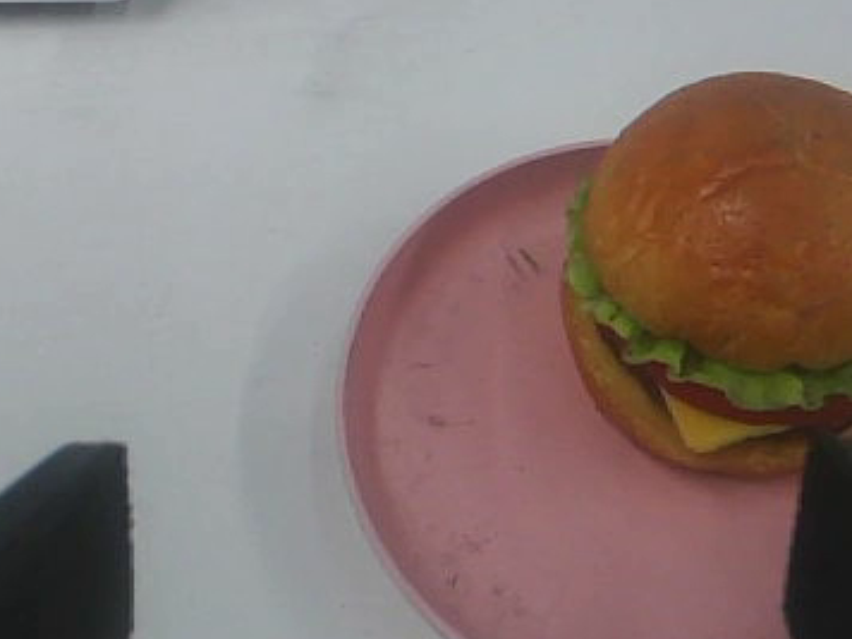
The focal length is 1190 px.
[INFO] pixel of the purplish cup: Not visible.
[INFO] pink plate pixel: (484, 479)
[INFO] the burger at (759, 266) forward distance from tips along the tool axis: 7.7 inches.
